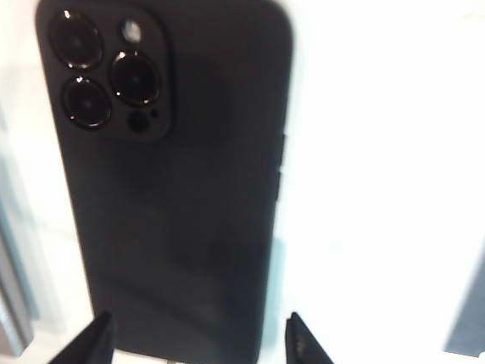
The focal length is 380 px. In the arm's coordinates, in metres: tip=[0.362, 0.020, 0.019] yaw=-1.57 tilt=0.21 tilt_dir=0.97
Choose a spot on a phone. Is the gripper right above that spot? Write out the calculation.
Phone: at (175, 204)
Going straight down, the gripper lands at: (239, 228)
Error right in the image ≈ -0.022 m
Error up in the image ≈ 0.008 m
Image right, in the arm's axes = (cos(yaw), sin(yaw)) = (cos(-1.57), sin(-1.57)) = (0.001, -1.000)
Image up, in the arm's axes = (-sin(yaw), cos(yaw)) = (1.000, 0.001)
Move = error right × image right + error up × image up = -0.022 × (0.001, -1.000) + 0.008 × (1.000, 0.001) = (0.008, 0.022) m
Goal = tip + move = (0.362, 0.020) + (0.008, 0.022) = (0.370, 0.042) m
Distance to move = √(0.008² + 0.022²) = 0.023 m
Lined up (within 0.02 m)? 0.023 ≥ 0.02, so no
